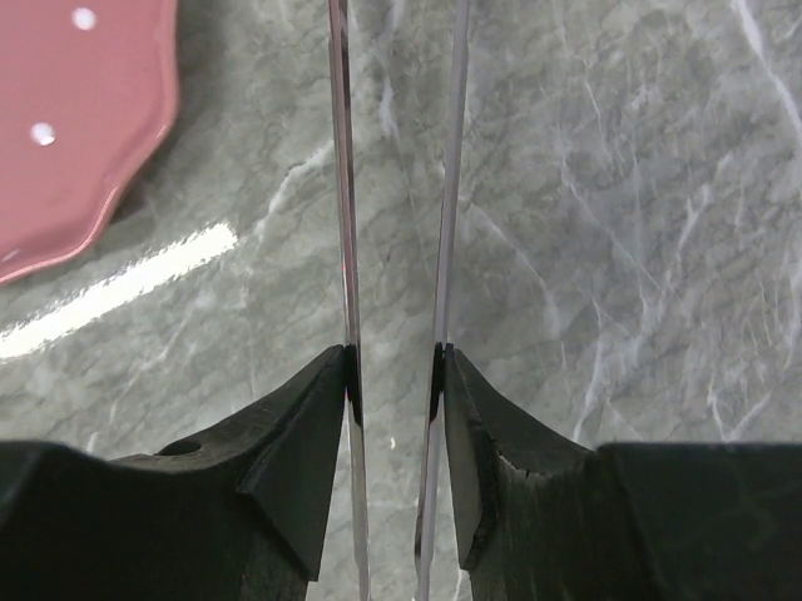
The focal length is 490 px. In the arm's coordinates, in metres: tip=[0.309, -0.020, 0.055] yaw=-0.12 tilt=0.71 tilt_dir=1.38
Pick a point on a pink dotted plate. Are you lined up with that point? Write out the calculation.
Pink dotted plate: at (88, 71)
Going straight down, the gripper lands at: (391, 323)
Gap right in the image ≈ -0.103 m
Gap up in the image ≈ 0.092 m
Image right, in the arm's axes = (cos(yaw), sin(yaw)) = (cos(-0.12), sin(-0.12)) = (0.993, -0.120)
Image up, in the arm's axes = (-sin(yaw), cos(yaw)) = (0.120, 0.993)
Move = gap right · image right + gap up · image up = -0.103 · (0.993, -0.120) + 0.092 · (0.120, 0.993) = (-0.091, 0.104) m
Target = tip + move = (0.309, -0.020) + (-0.091, 0.104) = (0.218, 0.084) m
Distance to move = √((-0.091)² + 0.104²) = 0.138 m
Lined up (within 0.02 m)? 0.138 ≥ 0.02, so no
